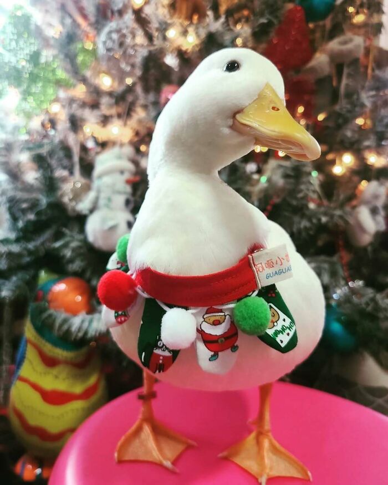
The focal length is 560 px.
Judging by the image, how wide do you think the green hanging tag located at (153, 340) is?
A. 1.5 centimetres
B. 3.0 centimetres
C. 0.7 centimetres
B. 3.0 centimetres
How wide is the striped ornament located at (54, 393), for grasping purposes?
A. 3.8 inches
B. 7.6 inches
A. 3.8 inches
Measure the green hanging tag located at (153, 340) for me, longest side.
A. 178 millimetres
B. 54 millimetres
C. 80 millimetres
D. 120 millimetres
B. 54 millimetres
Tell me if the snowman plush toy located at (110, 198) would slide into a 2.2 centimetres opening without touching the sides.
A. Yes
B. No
B. No
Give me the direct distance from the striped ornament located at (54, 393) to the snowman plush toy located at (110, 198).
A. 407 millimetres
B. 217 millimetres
B. 217 millimetres
